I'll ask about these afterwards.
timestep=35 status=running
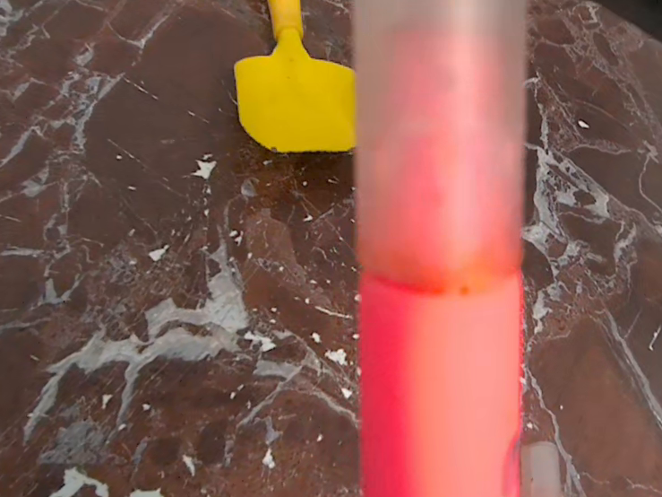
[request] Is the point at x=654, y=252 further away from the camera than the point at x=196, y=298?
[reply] Yep
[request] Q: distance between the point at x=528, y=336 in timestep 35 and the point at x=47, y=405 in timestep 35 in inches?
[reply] Roughly 7.7 in
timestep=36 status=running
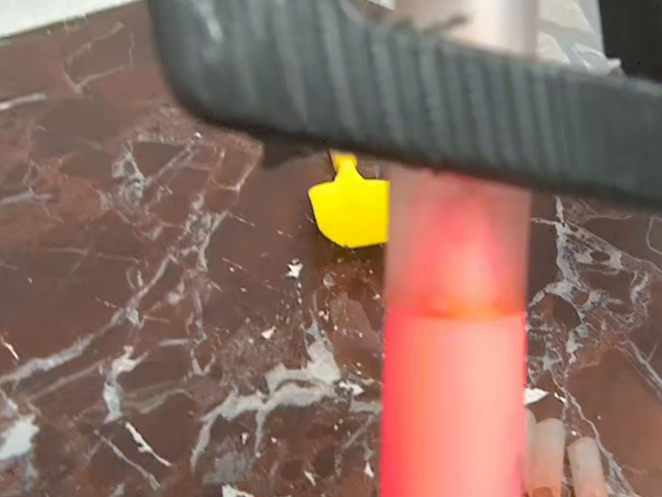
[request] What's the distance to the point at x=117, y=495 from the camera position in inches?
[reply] Roughly 11.5 in
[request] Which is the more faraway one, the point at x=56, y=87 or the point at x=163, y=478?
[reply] The point at x=56, y=87
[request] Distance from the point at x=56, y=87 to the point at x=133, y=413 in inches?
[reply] Roughly 12.8 in
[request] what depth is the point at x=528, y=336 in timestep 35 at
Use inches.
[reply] Roughly 11.0 in
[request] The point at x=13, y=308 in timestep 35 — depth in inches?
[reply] Roughly 10.1 in
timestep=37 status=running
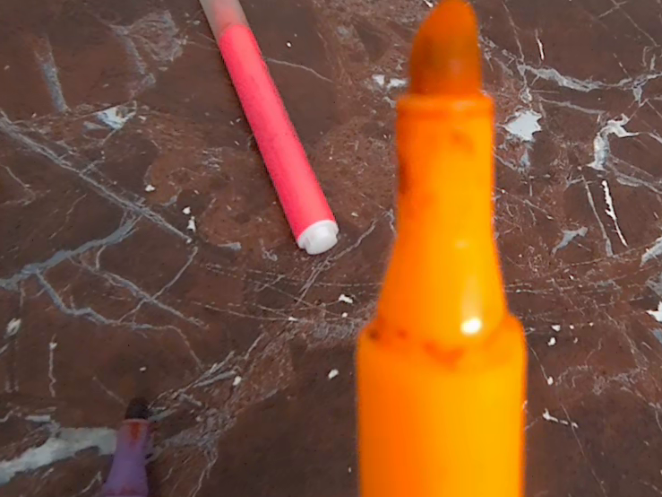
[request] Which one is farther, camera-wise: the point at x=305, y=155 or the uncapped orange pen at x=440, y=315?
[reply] The point at x=305, y=155
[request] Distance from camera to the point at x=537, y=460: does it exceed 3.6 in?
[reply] Yep
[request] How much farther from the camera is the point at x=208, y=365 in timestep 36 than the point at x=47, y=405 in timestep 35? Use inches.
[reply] 4.1 in
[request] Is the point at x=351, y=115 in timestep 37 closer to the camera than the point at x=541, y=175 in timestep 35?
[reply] Yep
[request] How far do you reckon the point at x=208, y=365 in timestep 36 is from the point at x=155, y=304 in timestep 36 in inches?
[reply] Roughly 2.1 in
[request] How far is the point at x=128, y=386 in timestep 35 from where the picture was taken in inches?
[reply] Roughly 9.7 in
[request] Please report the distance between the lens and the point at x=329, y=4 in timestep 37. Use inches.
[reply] Roughly 11.3 in
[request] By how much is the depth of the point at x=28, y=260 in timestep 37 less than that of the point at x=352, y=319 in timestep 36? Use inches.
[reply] 5.7 in
